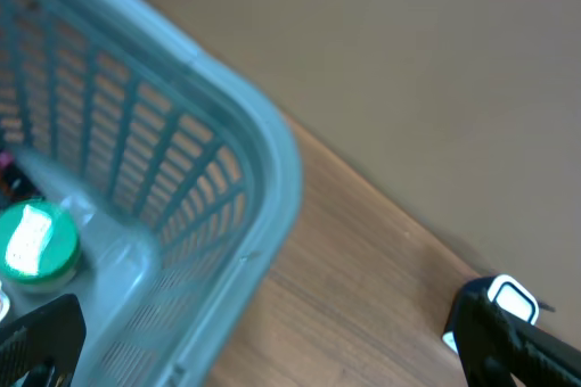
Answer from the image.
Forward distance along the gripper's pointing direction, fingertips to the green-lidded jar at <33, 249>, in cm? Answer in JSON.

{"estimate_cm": 17.0}

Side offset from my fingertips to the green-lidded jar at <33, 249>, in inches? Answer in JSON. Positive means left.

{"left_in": 7.5}

